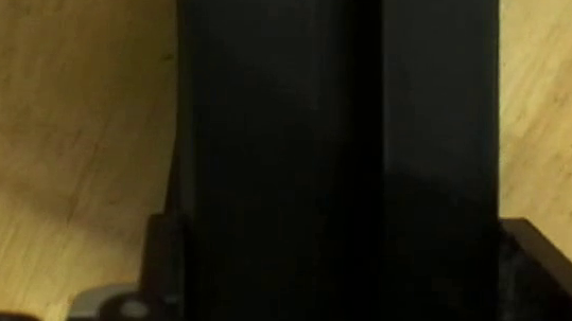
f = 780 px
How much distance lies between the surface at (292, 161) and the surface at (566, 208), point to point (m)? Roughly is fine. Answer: approx 0.15 m
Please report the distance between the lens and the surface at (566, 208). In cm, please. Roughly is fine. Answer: Looks like 26 cm.
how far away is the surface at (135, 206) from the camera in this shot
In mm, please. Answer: The camera is 237 mm from the surface at (135, 206).
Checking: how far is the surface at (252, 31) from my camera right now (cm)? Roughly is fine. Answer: I'd say 14 cm.
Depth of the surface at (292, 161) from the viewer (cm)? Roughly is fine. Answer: The depth is 14 cm.
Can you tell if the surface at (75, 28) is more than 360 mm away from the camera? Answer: no
